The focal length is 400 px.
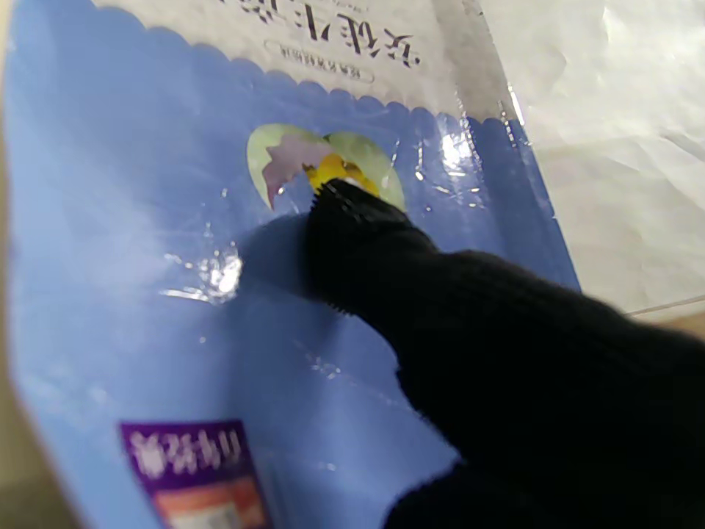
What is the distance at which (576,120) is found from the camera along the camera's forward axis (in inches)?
23.44

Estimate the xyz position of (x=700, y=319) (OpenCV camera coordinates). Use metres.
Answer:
(0.421, 0.067, 0.539)

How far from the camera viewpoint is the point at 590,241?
0.550 m

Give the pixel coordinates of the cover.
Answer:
[266, 260]

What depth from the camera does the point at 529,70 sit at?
2.024 feet

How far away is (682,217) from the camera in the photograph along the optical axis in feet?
1.864

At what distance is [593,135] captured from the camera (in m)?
0.590

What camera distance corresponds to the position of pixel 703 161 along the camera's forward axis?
593 mm

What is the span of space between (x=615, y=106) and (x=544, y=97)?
9.7 centimetres

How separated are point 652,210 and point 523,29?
1.060 feet

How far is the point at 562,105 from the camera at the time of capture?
602 millimetres

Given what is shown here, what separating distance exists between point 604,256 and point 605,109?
21.9cm

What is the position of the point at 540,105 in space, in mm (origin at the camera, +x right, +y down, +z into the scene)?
(261, -224, 599)

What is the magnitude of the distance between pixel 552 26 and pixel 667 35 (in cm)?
17.2

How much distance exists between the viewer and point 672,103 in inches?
24.28
